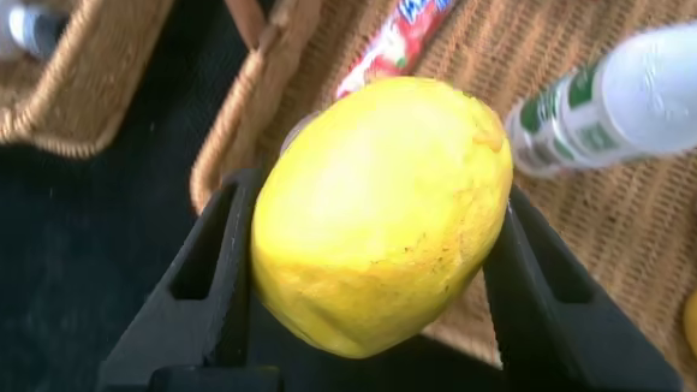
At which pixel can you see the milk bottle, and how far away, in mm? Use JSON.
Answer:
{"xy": [626, 96], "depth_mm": 152}

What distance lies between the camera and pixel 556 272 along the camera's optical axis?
97 mm

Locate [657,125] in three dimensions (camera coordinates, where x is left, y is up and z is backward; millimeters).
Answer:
(-116, 26, -148)

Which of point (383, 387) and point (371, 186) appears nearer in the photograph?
point (371, 186)

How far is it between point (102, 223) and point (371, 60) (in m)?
0.197

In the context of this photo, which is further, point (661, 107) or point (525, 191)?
point (525, 191)

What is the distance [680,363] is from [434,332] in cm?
19.6

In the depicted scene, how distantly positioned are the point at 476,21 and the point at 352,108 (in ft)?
0.660

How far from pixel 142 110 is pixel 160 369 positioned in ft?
0.720

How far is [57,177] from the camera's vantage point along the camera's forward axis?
240mm

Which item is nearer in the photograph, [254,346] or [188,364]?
[188,364]

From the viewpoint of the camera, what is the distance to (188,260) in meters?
0.095

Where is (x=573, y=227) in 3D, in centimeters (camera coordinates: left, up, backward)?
(-14.7, -2.1, -25.8)

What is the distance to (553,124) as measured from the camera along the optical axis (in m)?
0.195

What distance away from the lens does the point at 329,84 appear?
0.252 meters

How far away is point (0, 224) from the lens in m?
0.237

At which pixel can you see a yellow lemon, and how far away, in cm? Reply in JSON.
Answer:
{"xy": [380, 211], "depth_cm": 8.6}

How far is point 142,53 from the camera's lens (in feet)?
0.778

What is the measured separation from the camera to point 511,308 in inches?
3.99
